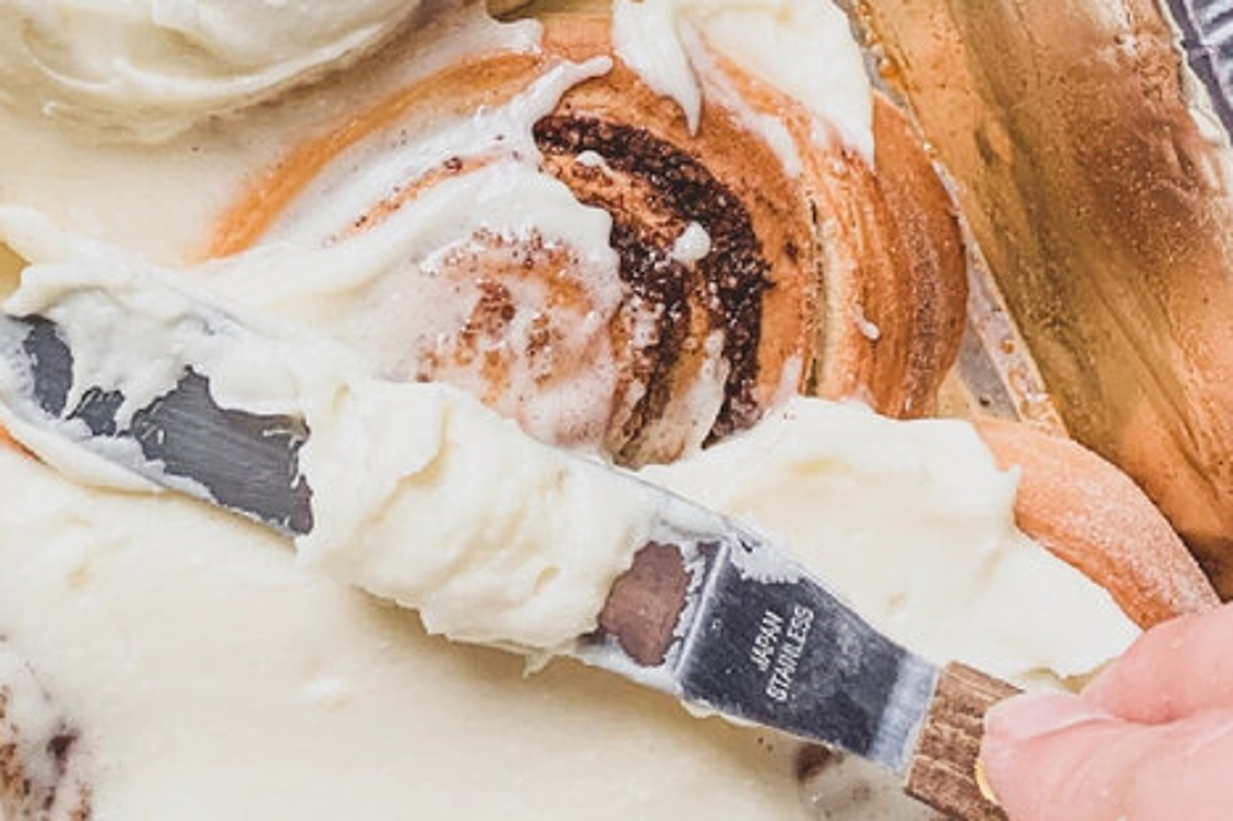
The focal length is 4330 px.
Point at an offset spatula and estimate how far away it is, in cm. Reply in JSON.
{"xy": [650, 608], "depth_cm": 44.2}
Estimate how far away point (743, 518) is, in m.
0.45
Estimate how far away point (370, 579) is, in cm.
44.5
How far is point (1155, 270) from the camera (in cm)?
47.4
